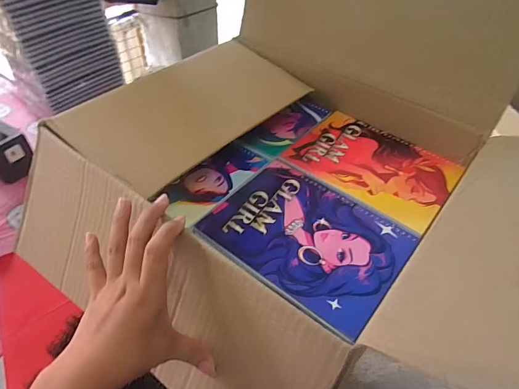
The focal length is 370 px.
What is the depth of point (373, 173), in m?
0.482
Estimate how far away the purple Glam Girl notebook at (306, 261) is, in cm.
40.3
